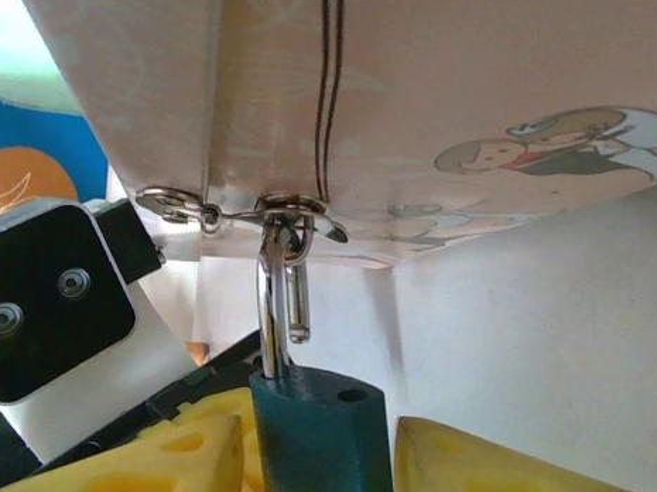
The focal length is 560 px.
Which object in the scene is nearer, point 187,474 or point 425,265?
point 187,474

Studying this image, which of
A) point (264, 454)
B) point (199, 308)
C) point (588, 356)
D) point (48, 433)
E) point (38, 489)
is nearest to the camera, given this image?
point (38, 489)

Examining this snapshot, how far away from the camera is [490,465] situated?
75 mm

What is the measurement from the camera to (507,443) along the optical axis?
14.4cm

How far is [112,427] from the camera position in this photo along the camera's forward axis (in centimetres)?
14.7

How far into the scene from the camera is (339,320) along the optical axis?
25.9 cm

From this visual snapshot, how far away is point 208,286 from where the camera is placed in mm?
665

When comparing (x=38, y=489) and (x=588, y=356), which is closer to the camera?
(x=38, y=489)

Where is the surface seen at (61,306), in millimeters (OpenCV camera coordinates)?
(-69, 16, 141)

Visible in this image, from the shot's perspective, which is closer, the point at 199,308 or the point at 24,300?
the point at 24,300

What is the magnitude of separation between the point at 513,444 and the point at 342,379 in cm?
7.1

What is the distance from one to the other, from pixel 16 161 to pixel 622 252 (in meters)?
0.761

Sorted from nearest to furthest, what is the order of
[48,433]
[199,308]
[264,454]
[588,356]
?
1. [264,454]
2. [588,356]
3. [48,433]
4. [199,308]

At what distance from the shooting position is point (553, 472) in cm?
7.3

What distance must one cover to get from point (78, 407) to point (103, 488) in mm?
98

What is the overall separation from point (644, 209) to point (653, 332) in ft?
0.079

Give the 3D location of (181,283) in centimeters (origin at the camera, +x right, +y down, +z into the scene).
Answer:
(-20.8, 5.3, 78.1)

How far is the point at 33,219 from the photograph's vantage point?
0.447 feet

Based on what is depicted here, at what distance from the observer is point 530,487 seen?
0.071m

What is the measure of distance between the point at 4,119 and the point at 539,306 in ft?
2.463

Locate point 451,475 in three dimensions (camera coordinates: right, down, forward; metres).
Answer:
(0.016, 0.030, 0.072)

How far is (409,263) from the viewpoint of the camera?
19.9 centimetres

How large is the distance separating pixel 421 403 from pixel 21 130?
704mm
